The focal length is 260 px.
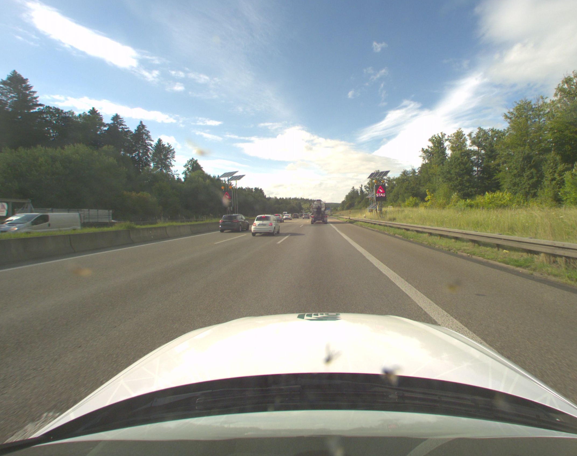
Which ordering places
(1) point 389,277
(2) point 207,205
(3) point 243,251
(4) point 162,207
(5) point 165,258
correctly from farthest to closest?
1. (2) point 207,205
2. (4) point 162,207
3. (3) point 243,251
4. (5) point 165,258
5. (1) point 389,277

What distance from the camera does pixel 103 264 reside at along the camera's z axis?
366 inches

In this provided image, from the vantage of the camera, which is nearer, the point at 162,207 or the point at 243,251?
the point at 243,251

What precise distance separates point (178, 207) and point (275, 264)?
63.1 m

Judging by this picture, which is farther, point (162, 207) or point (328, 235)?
point (162, 207)

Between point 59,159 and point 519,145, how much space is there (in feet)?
264

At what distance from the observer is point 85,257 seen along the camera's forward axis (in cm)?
1081

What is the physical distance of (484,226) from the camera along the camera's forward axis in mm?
14034

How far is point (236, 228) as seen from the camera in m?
22.4

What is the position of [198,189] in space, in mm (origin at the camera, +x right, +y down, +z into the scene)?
(-23901, -10293, 73575)

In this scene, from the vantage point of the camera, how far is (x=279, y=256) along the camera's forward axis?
960 centimetres

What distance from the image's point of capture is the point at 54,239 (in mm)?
11659

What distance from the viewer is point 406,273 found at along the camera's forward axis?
20.4 feet

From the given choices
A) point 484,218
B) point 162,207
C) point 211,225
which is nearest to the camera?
point 484,218

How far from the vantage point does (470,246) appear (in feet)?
31.0

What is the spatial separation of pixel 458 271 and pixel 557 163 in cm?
5650

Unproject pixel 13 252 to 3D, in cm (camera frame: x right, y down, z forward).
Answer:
(-944, 81, 1022)

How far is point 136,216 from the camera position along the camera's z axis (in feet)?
175

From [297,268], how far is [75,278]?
18.2ft

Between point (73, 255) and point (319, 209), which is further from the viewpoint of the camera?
point (319, 209)

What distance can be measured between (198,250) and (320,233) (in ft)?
32.5

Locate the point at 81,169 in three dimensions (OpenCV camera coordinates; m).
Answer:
(-27.71, -7.90, 38.17)

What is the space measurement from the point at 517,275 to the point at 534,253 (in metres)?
1.85
